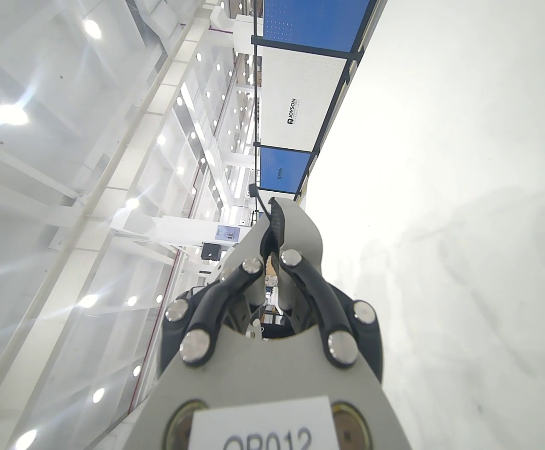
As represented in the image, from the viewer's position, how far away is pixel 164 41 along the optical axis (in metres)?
5.814

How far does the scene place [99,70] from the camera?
4.421 m

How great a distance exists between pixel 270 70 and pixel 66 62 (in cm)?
475.9

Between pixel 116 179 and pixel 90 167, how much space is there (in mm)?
575

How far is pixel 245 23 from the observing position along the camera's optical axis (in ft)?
20.387

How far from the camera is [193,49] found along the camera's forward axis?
606.2 centimetres

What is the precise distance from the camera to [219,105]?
23.981ft

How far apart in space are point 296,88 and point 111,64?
5.250 meters

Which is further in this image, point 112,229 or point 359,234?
point 112,229

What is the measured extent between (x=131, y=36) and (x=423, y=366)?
25.566ft

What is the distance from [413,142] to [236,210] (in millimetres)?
7145

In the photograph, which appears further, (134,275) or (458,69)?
(134,275)

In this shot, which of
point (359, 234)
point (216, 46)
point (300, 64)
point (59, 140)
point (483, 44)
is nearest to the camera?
point (483, 44)

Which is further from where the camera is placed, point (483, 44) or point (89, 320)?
point (89, 320)

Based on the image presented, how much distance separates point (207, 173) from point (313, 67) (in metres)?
5.983

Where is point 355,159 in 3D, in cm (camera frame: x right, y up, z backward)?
(12.5, 8.5, -30.4)

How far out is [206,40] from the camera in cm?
649.0

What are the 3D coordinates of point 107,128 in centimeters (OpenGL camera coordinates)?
(-433.5, 217.3, -482.1)

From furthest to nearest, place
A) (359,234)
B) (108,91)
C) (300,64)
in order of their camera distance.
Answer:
1. (108,91)
2. (300,64)
3. (359,234)

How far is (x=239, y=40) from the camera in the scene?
6588 millimetres

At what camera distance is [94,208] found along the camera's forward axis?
4623 millimetres

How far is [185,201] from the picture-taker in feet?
22.599

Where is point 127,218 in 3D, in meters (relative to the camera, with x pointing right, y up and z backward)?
(-3.623, -0.122, -4.575)
